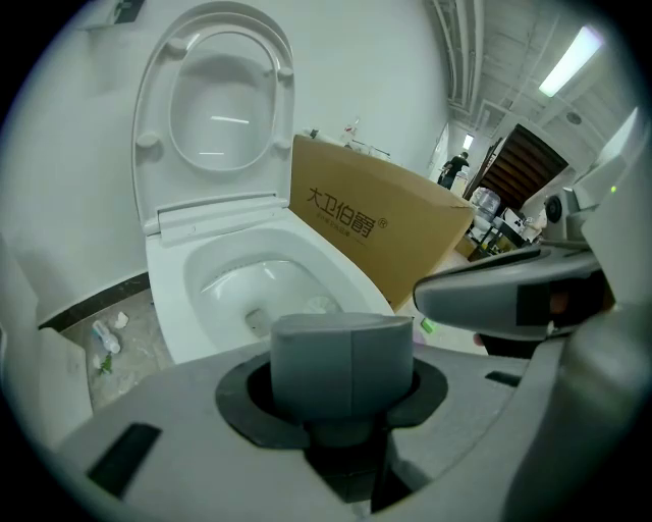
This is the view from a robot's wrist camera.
Prompt: Would you say the surface at [305, 224] sits under 20cm away from the camera?
[a] Yes [b] No
Response: b

Prompt: Compare the depth of the surface at [404, 174] and the surface at [360, 252]; which is closer to the camera?
[a] the surface at [360, 252] [b] the surface at [404, 174]
Response: b

Prompt: How far away from the viewer does the surface at [416, 221] sit?
[a] 44cm [b] 76cm [c] 25cm [d] 15cm
Response: a

Prompt: I want the one farther from the camera, the surface at [334, 385] or the surface at [446, 157].
[a] the surface at [334, 385] [b] the surface at [446, 157]
Response: b

Prompt: Work out how far the surface at [336, 161] is from the camera's viewpoint.
[a] 54cm [b] 149cm [c] 33cm [d] 90cm
Response: a

